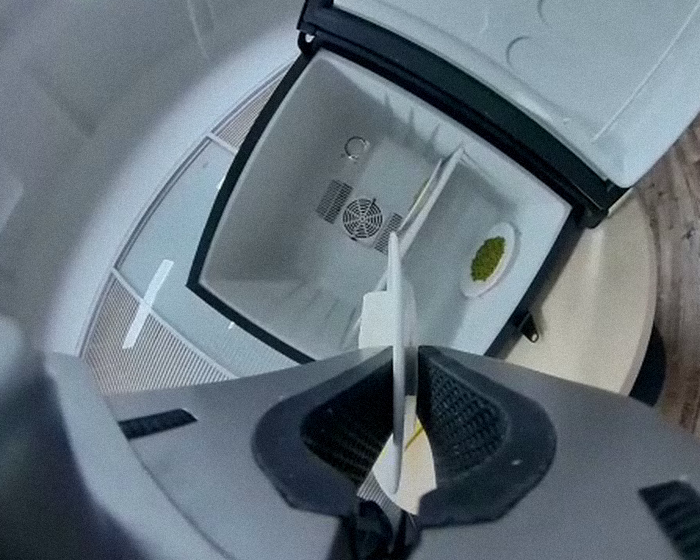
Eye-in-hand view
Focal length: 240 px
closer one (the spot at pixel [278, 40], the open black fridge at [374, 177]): The open black fridge at [374, 177]
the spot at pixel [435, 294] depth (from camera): 493 mm
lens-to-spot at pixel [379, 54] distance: 180 mm
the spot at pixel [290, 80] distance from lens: 247 mm
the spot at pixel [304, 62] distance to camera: 236 mm
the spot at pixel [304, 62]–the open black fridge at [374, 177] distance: 260 mm
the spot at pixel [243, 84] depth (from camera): 1491 mm
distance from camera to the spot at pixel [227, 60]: 1500 mm
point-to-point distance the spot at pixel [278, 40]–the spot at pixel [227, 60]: 487 mm
